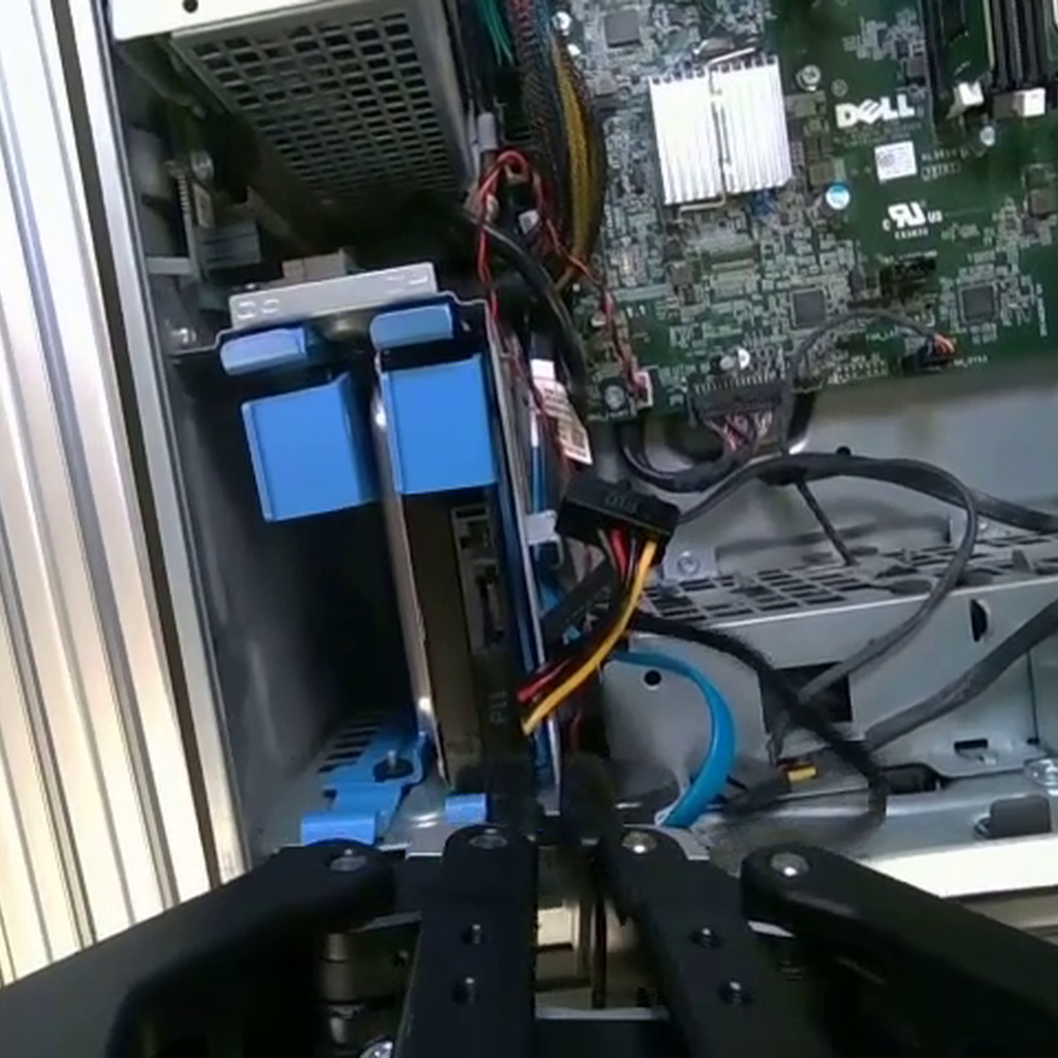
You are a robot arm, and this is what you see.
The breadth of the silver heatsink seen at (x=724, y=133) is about 1.7in.
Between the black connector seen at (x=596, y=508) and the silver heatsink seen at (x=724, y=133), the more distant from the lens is the silver heatsink.
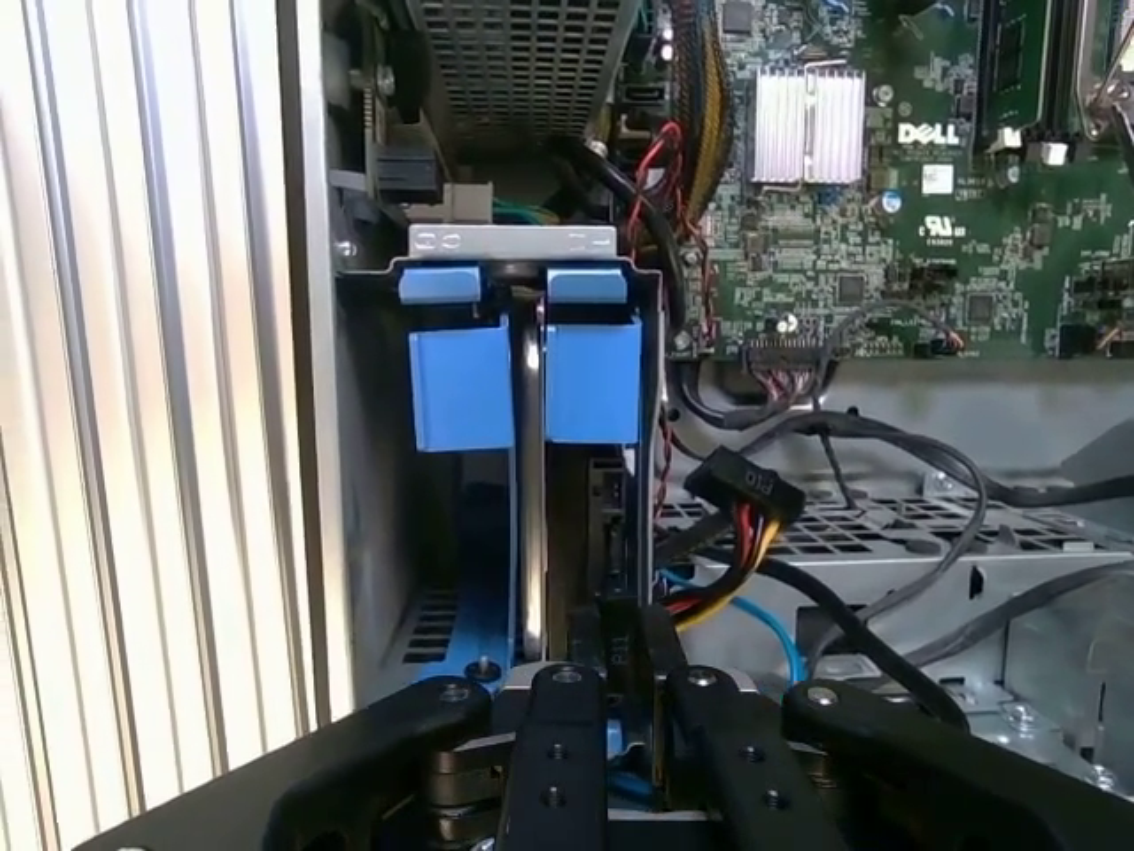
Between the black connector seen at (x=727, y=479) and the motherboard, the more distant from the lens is the motherboard.
